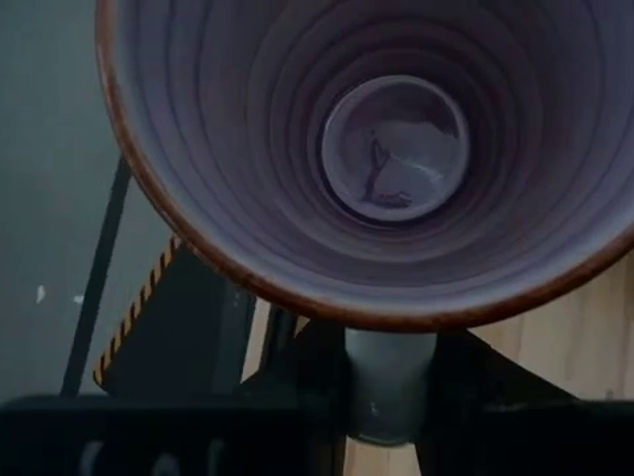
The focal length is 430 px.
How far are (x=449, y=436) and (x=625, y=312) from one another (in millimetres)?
301

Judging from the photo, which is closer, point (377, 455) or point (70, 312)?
point (377, 455)

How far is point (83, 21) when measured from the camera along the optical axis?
166.4cm

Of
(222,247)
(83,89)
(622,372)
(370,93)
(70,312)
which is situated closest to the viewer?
(222,247)

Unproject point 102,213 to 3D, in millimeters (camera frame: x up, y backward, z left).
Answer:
(81, -1454, 710)

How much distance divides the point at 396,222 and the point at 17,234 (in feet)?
5.83

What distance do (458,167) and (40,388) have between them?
5.404 feet

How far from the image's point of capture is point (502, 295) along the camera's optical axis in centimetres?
5.1

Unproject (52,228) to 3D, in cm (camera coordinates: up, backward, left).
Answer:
(3.4, -150.5, 90.4)

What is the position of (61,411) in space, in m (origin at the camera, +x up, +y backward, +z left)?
(-0.014, -0.035, 0.020)

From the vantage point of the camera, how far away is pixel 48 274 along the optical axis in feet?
4.83

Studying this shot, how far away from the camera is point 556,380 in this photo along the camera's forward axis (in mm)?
296

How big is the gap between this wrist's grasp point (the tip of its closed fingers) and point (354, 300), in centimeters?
5.6

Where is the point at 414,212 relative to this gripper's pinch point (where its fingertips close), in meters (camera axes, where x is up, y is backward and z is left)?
(0.028, -0.022, -0.014)

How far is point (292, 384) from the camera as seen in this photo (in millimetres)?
62

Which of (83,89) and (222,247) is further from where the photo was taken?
(83,89)

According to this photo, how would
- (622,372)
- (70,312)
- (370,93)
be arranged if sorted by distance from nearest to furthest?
(370,93) → (622,372) → (70,312)

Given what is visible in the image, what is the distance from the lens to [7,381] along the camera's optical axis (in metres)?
1.44

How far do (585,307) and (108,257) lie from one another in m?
1.41

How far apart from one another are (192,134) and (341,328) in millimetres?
44

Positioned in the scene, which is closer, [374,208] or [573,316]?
[374,208]

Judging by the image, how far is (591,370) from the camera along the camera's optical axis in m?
0.29

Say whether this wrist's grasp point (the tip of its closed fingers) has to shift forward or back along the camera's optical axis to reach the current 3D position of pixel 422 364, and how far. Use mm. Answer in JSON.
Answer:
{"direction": "back", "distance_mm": 34}

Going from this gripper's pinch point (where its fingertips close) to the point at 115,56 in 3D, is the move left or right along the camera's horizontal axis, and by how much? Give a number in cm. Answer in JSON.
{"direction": "left", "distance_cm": 4.4}

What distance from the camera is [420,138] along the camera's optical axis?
13.0 cm

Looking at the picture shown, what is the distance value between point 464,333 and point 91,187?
5.341ft

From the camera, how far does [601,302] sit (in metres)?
0.30
